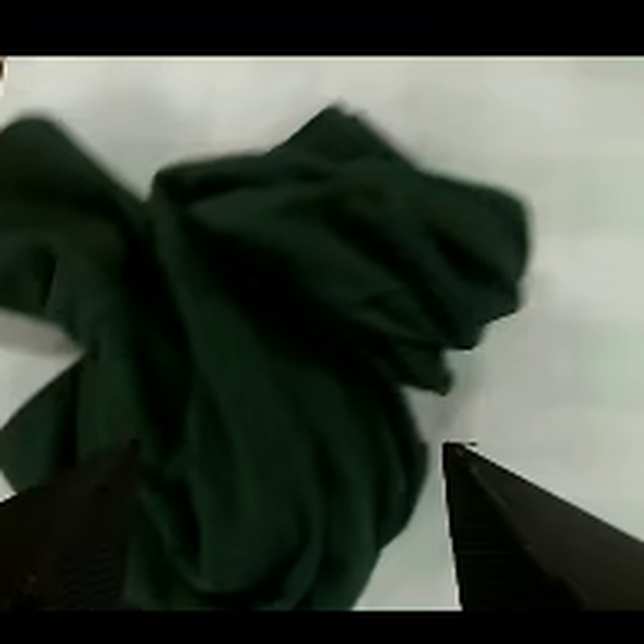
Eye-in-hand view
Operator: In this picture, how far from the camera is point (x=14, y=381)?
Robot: 0.375 metres
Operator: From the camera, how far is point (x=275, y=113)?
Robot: 0.393 metres
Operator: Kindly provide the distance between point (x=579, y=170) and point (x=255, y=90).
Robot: 0.160 metres
